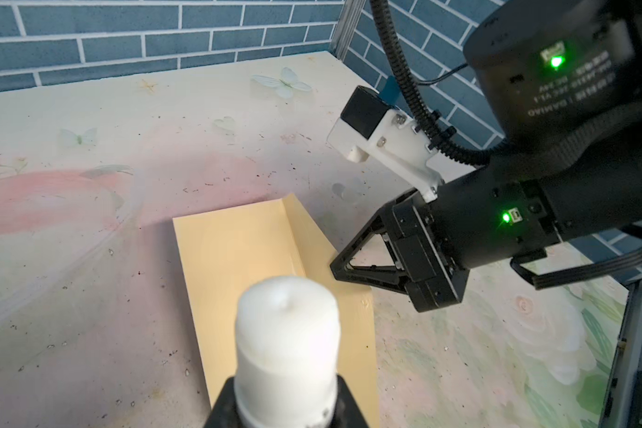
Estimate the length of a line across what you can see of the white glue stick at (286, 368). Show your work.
Actual size ≈ 2.2 cm
Edges: (237, 368), (336, 369)
Size in pixels = √((336 - 237)² + (369 - 368)²) = 99 px
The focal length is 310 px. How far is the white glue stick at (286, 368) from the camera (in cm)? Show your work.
Depth = focal length × actual size / size in pixels = 310 × 2.2 / 99 = 6.9 cm
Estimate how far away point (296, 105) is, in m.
0.571
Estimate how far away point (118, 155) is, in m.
0.394
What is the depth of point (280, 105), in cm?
55.8
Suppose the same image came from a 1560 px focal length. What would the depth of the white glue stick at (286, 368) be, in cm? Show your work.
Depth = focal length × actual size / size in pixels = 1560 × 2.2 / 99 = 34.7 cm
